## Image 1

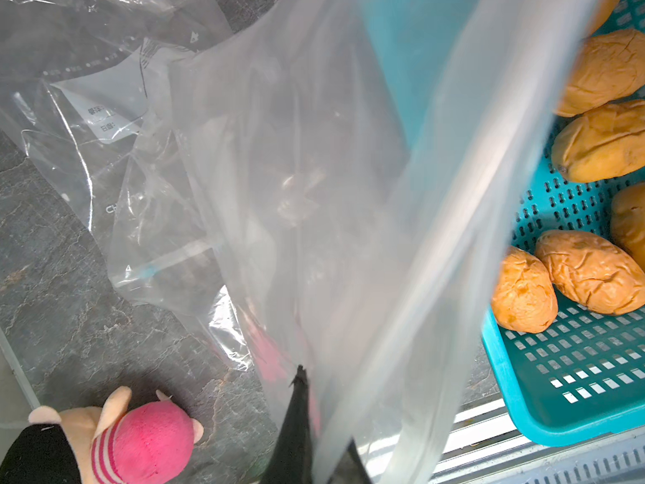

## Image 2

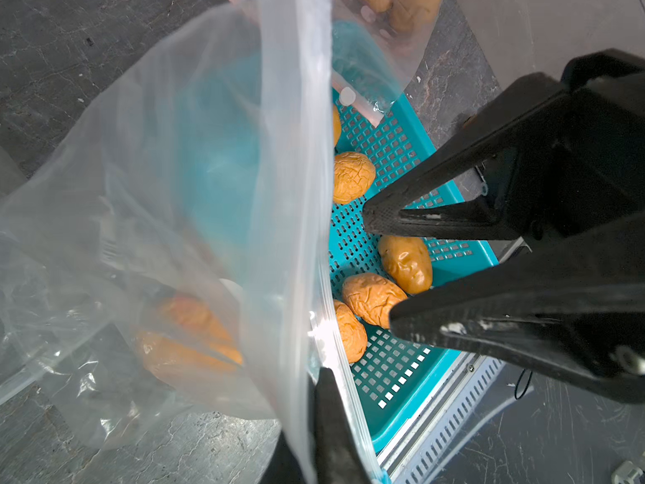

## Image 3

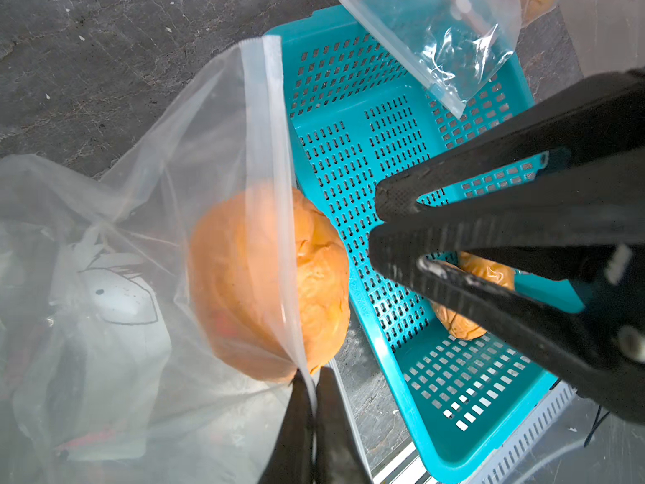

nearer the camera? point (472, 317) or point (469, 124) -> point (472, 317)
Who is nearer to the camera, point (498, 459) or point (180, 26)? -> point (180, 26)
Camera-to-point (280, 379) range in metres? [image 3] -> 0.100
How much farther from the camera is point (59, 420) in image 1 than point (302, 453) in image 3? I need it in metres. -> 0.232
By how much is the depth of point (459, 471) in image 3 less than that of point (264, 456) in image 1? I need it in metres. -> 0.118
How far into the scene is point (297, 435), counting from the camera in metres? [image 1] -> 0.069
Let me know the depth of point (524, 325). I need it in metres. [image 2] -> 0.090
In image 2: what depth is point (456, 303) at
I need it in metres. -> 0.082
